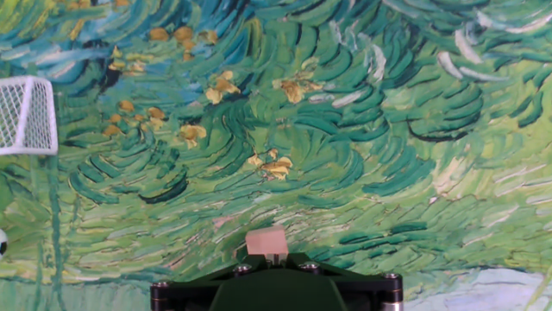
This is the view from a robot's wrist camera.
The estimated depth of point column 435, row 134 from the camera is 33.9 cm.
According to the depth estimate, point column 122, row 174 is 32.9 cm from the camera.
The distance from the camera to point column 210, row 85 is 33.5 cm.
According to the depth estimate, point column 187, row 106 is 33.3 cm from the camera.
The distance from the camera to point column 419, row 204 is 33.6 cm.
